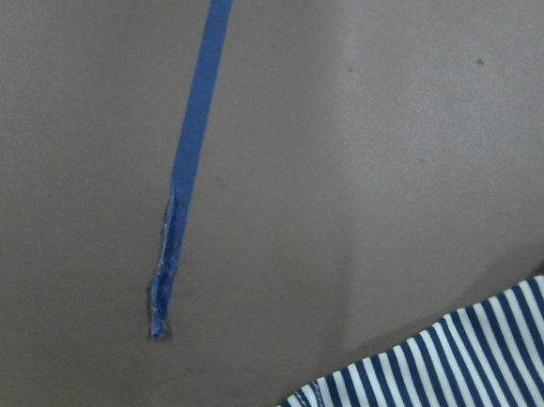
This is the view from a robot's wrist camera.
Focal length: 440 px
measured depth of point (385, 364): 0.17 metres
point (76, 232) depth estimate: 0.17 metres
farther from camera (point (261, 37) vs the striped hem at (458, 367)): point (261, 37)
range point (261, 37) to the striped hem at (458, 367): 0.16 metres
